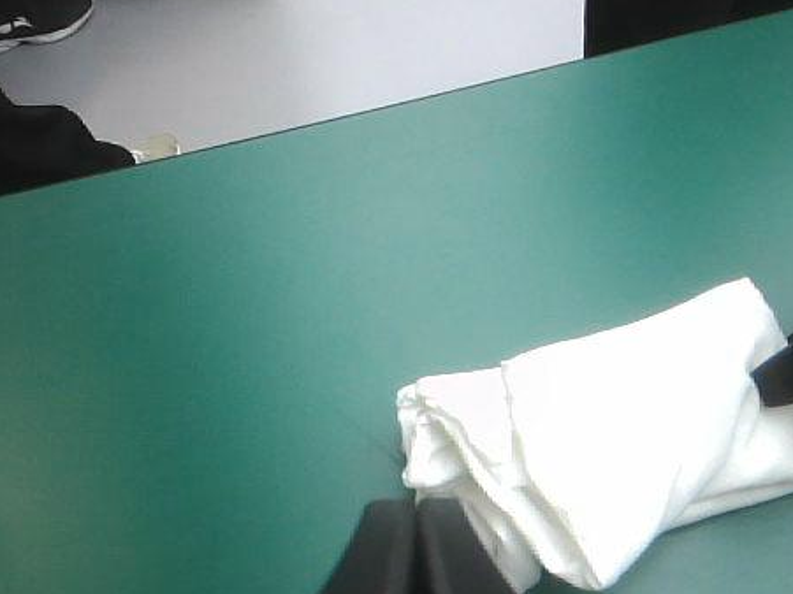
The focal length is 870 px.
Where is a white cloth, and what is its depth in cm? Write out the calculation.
Location: (582, 447)
Edges: (580, 340), (645, 548)
Apparent span = sqrt((645 - 580)^2 + (548 - 340)^2) = 218 px
Actual span ≈ 12.1 cm
Distance = focal length * actual span / apparent span = 870 * 12.1 / 218 = 48.3 cm
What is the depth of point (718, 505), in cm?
47.5
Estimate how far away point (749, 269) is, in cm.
56.5
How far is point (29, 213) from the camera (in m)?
0.618
